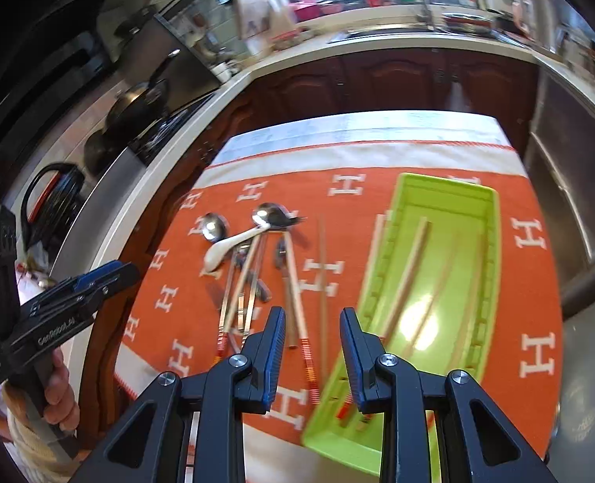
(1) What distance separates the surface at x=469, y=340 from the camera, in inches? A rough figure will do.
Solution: 7 in
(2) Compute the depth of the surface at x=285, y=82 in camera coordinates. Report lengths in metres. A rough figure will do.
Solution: 0.80 m
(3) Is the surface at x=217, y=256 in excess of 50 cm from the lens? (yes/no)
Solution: No
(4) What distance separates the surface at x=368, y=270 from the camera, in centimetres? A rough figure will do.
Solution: 26 cm
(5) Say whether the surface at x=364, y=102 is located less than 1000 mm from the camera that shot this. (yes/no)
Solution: Yes
